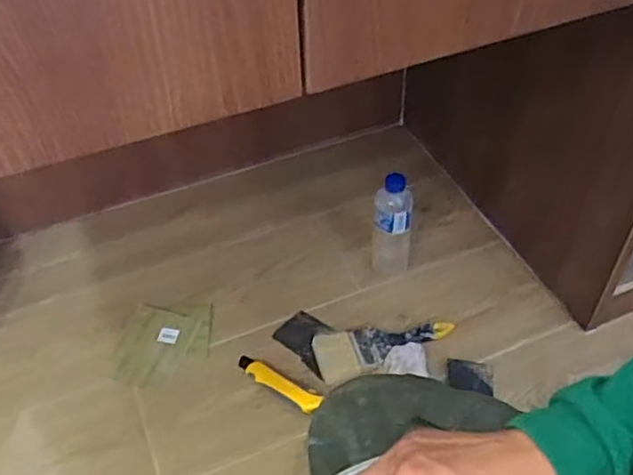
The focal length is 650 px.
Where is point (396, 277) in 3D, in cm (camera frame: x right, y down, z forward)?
(14.1, 7.1, 113.3)

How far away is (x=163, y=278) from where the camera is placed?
114.2 centimetres

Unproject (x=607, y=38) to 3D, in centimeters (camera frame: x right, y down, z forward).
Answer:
(28.8, -19.7, 63.9)

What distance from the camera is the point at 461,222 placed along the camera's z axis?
1268 millimetres

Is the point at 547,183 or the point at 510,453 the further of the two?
the point at 547,183

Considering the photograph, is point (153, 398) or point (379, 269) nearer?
point (153, 398)

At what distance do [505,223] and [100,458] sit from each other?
2.538 ft

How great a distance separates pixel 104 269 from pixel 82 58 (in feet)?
2.812

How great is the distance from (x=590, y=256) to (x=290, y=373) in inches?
18.96

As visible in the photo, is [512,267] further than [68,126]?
Yes

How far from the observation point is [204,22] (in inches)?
17.62

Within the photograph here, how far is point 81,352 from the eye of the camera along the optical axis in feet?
3.495

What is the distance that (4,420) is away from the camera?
972mm

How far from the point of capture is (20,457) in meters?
0.925

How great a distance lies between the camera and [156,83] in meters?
0.461

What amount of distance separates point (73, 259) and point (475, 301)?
739mm

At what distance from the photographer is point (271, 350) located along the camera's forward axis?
1.041 metres

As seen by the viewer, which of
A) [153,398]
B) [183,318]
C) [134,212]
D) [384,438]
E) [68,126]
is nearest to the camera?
[68,126]

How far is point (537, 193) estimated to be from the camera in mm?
942

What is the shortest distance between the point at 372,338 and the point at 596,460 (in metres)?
0.649

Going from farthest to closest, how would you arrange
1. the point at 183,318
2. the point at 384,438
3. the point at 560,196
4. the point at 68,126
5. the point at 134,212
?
1. the point at 134,212
2. the point at 183,318
3. the point at 560,196
4. the point at 384,438
5. the point at 68,126

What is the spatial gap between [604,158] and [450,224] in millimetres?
472

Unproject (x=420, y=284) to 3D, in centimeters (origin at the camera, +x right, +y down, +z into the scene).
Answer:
(18.2, 8.1, 112.4)
